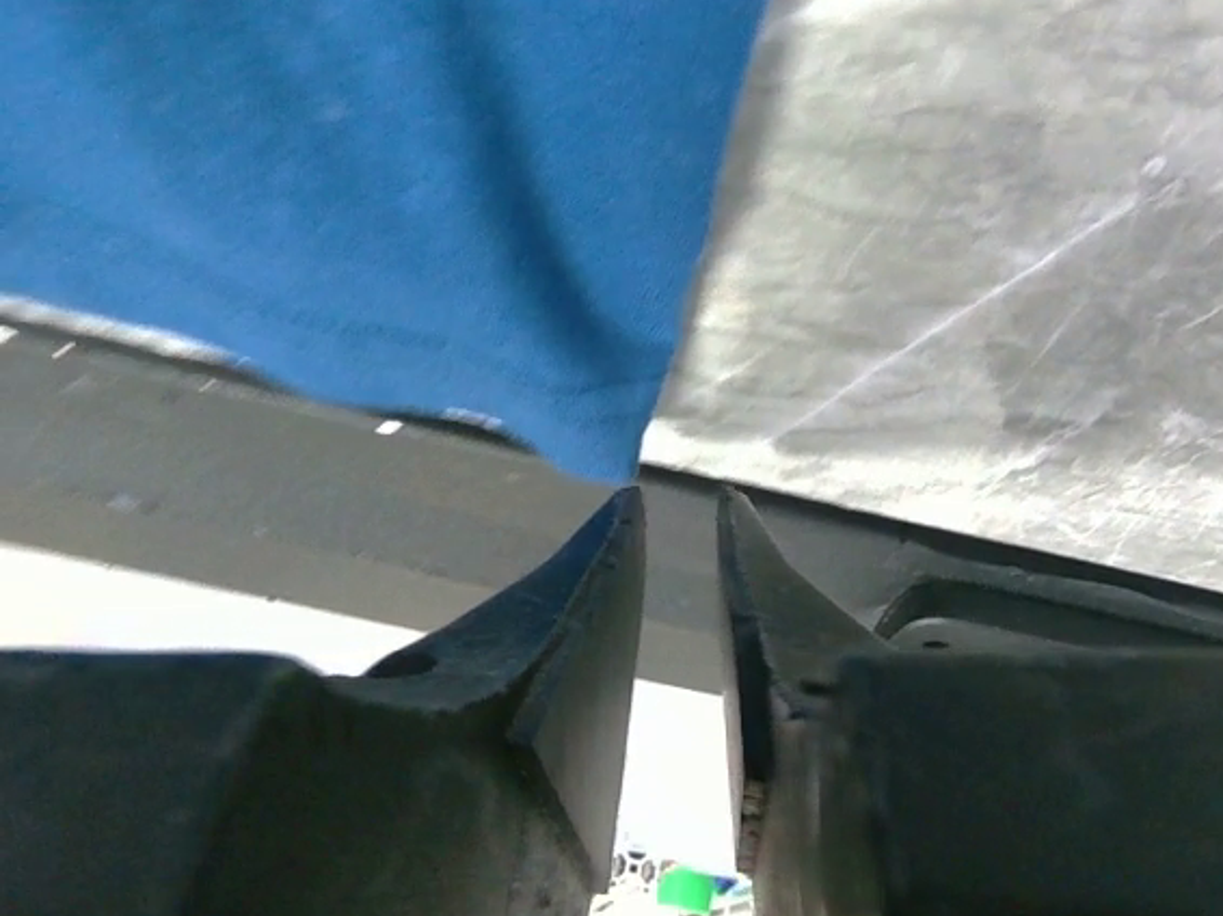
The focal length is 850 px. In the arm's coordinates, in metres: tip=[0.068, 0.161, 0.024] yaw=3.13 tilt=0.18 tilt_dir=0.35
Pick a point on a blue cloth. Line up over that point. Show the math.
Blue cloth: pixel (385, 143)
Going straight down, the gripper lands at: (696, 430)
Gap right in the picture ≈ -0.041 m
Gap up in the picture ≈ 0.062 m
Picture right, in the arm's axes = (cos(yaw), sin(yaw)) = (cos(3.13), sin(3.13)) = (-1.000, 0.012)
Picture up, in the arm's axes = (-sin(yaw), cos(yaw)) = (-0.012, -1.000)
Move = gap right × picture right + gap up × picture up = -0.041 × (-1.000, 0.012) + 0.062 × (-0.012, -1.000) = (0.040, -0.062) m
Target = tip + move = (0.068, 0.161) + (0.040, -0.062) = (0.108, 0.099) m
Length of the move = √(0.040² + (-0.062)²) = 0.074 m
Lined up to begin with (within 0.02 m)? 0.074 ≥ 0.02, so no
